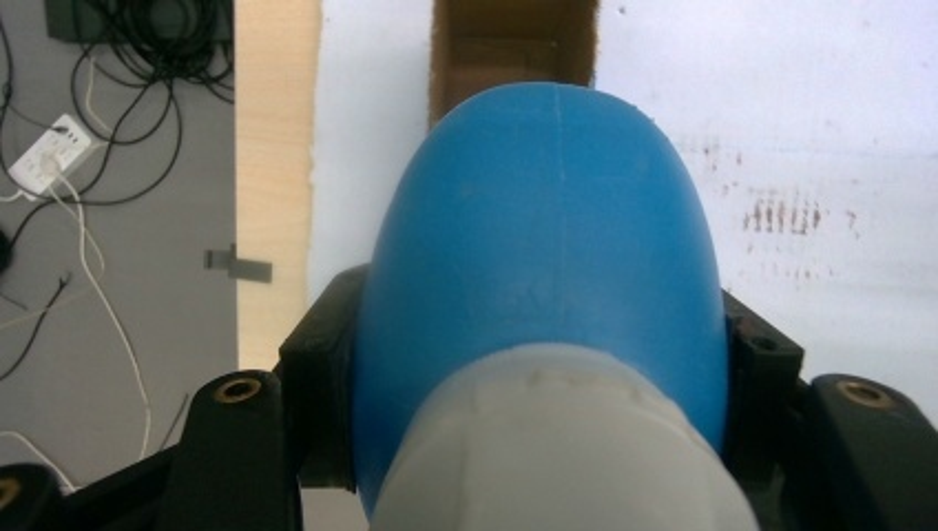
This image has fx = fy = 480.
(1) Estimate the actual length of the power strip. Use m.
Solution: 0.220 m
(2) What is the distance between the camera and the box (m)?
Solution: 0.435 m
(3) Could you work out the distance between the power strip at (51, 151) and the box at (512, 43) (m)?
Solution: 1.280 m
